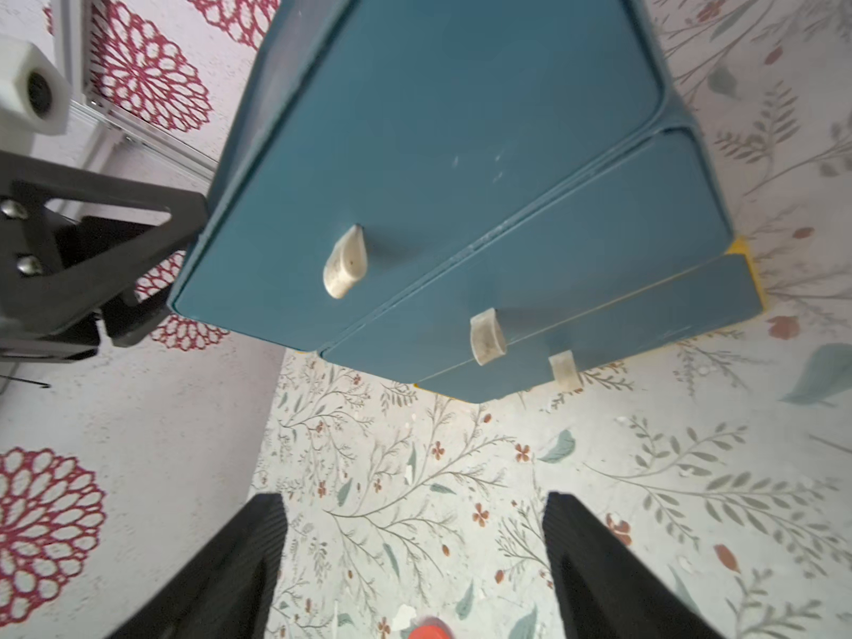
1. How far to the side of the end effector does the pale handle lie, in millimetres?
left: 23 mm
2. tcp to the pale handle along the approach axis, how far
Report lengths in millimetres.
47 mm
3. Looking through the gripper camera, what's the vertical distance between the gripper's aim line and the pale handle, in millimetres?
up: 50 mm
